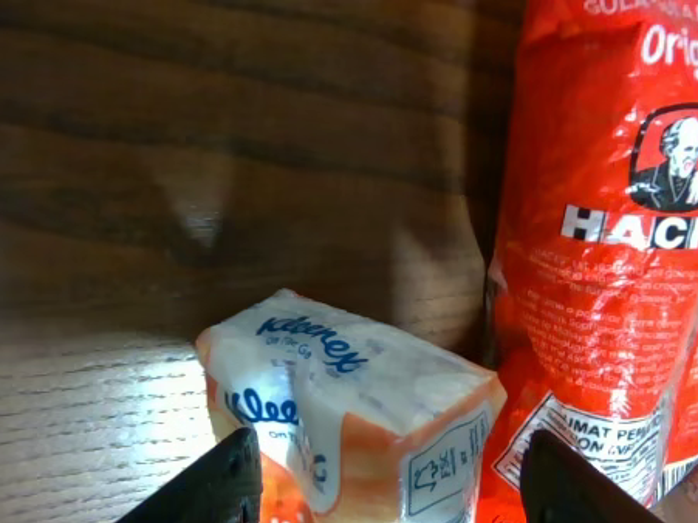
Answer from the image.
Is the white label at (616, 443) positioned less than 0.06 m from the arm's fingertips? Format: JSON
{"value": true}
